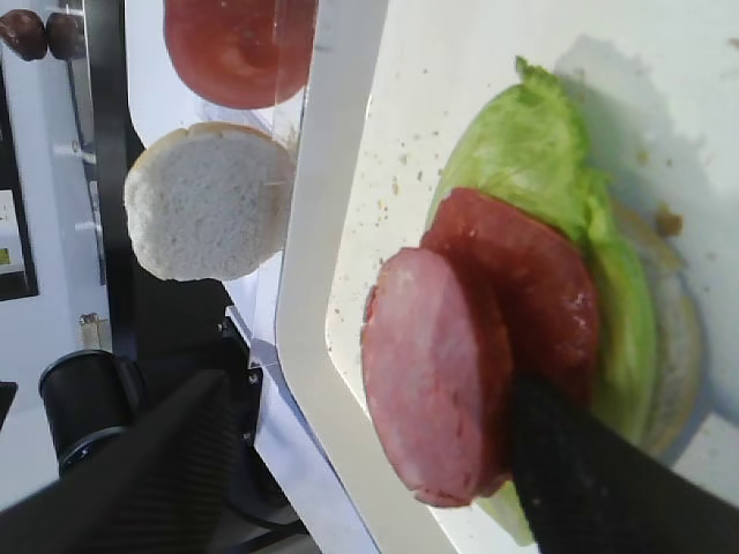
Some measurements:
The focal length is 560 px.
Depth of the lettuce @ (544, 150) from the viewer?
5.3 inches.

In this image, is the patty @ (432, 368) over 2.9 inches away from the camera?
Yes.

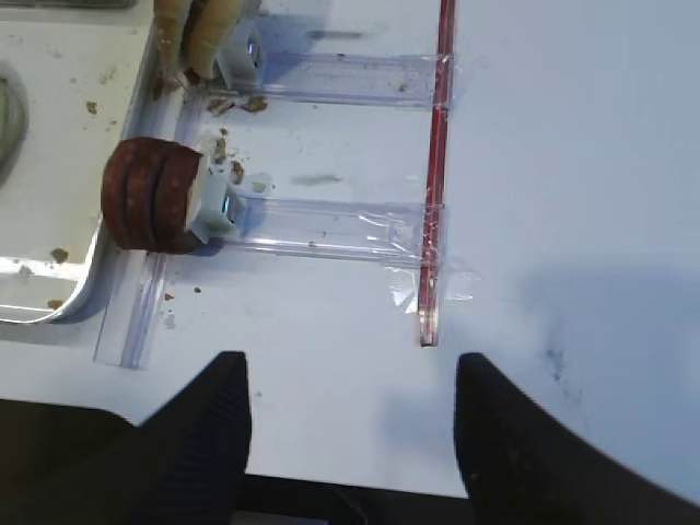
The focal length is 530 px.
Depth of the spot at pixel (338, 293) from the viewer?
12.4 inches.

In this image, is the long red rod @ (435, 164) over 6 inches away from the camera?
Yes.

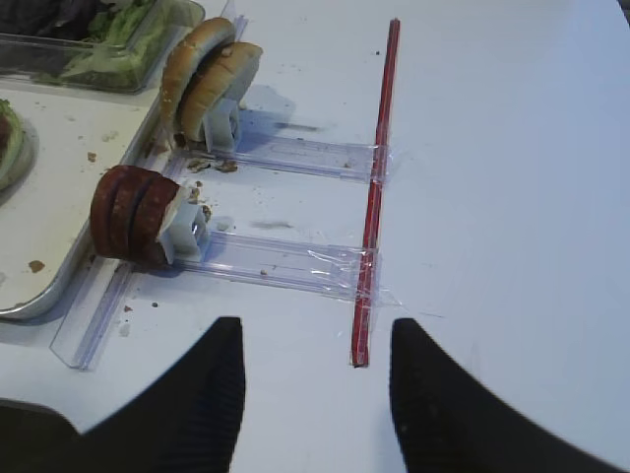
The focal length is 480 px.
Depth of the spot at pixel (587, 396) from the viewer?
11.5 inches.

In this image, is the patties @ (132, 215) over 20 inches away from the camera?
No.

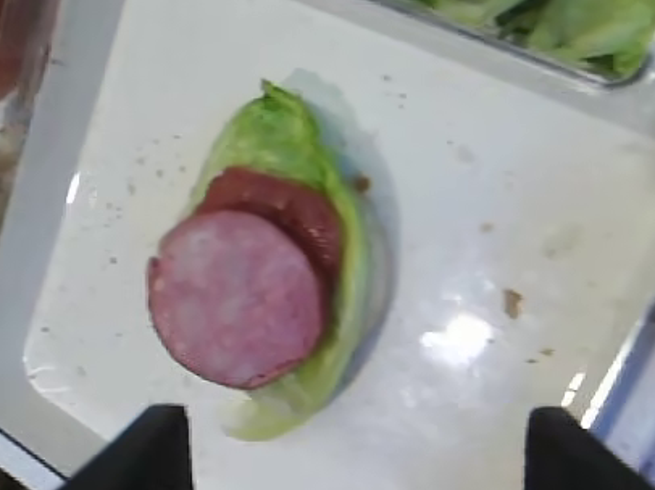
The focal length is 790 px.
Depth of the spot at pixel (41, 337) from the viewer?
14.7 inches.

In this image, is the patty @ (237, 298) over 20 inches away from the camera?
No.

